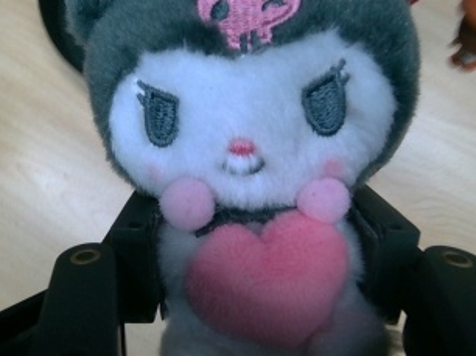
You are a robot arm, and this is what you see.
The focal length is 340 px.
Input: Camera distance of the pink heart at pixel (265,280)?
a. 10.4 cm b. 6.3 cm
Output: b
Input: 4.1 cm: is the pink heart at pixel (265,280) wider than that?
a. Yes b. No
Output: b
Input: Work out how far the small plush doll at pixel (252,92) is from the camera's viewpoint.
a. 12.4 cm b. 24.9 cm c. 50.0 cm d. 6.2 cm
Output: d
Input: Estimate, in the real 3D scene, the distance from the small plush doll at pixel (252,92) to the pink heart at pixel (265,280).
a. 3.5 cm b. 7.0 cm
Output: a
